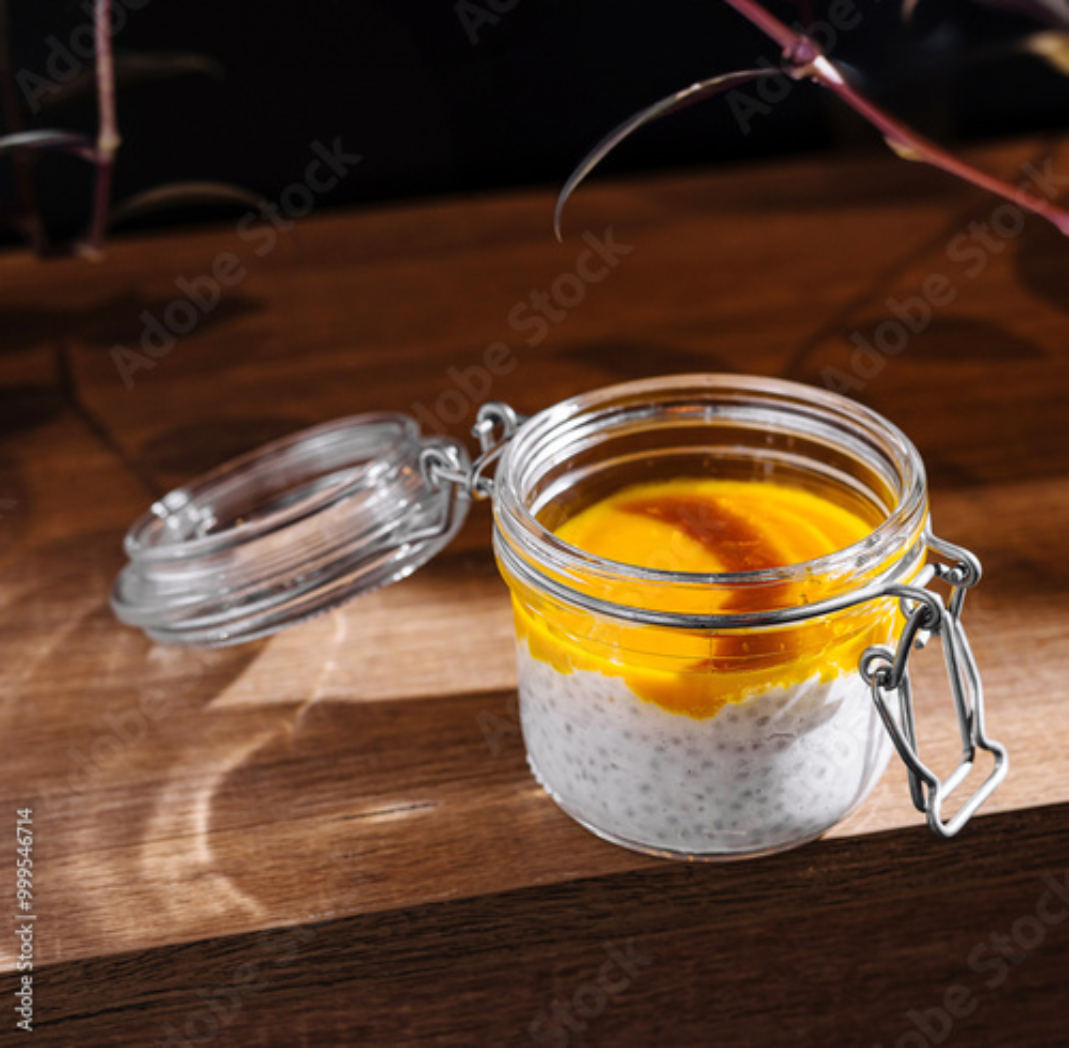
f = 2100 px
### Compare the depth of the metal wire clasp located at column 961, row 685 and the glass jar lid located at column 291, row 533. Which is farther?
the glass jar lid

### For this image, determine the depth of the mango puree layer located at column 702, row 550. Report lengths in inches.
18.0 in

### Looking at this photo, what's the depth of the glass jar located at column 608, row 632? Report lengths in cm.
43.3 cm

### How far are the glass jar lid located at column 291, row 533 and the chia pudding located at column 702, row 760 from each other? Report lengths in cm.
12.1 cm

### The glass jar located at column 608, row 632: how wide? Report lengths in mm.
97 mm

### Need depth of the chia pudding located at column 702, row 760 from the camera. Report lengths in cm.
43.7 cm

